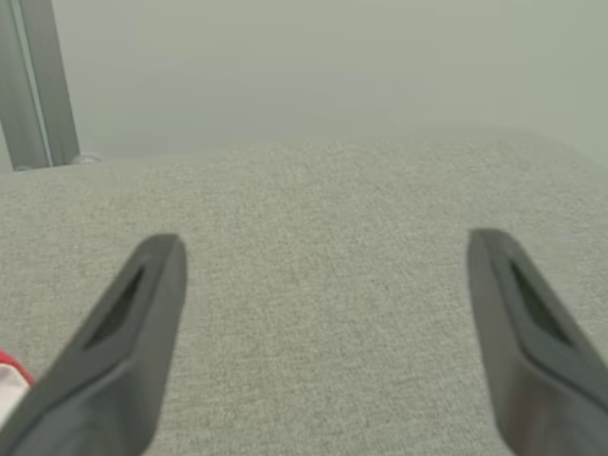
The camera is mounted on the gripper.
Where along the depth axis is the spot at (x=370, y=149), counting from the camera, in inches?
19.7 in

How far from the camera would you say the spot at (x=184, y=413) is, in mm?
279 mm

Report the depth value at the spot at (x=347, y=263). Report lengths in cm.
36.8 cm

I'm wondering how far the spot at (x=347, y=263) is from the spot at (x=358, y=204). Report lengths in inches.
2.7 in

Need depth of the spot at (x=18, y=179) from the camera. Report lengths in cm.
47.2 cm

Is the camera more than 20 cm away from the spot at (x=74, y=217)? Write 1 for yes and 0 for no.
1

